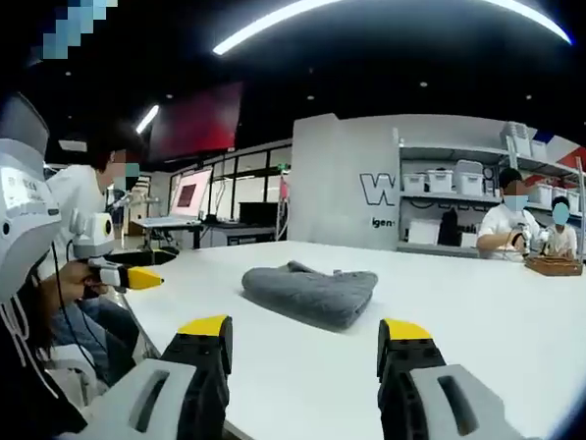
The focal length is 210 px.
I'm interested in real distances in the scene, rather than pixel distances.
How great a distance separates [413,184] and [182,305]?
8.098 feet

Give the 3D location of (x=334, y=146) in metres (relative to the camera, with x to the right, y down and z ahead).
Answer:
(0.613, -1.100, 2.936)

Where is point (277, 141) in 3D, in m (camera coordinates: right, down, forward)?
(-0.335, -1.649, 4.158)

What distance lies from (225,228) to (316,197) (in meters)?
1.37

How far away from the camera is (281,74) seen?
88.24 inches

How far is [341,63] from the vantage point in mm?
1926

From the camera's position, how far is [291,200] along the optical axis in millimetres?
3214

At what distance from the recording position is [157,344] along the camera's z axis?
0.633ft

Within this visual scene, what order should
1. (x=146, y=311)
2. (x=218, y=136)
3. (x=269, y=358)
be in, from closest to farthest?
(x=269, y=358) → (x=146, y=311) → (x=218, y=136)

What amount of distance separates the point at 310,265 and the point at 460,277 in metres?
0.56

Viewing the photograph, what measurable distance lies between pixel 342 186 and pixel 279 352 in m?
2.98

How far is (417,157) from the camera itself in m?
2.28

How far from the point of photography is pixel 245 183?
4.63 metres

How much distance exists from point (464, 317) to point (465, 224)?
2.69 meters

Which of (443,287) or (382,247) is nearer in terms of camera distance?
(443,287)

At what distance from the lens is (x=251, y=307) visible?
0.36 meters

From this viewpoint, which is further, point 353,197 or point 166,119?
point 353,197

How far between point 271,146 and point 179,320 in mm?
4356

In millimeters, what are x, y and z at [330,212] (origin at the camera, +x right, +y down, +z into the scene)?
(535, -106, 2942)

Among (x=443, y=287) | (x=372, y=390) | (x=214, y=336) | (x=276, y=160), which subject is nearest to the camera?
(x=214, y=336)

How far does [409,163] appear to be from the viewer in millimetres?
2428

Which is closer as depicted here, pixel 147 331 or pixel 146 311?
pixel 147 331

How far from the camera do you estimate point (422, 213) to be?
240.7 cm
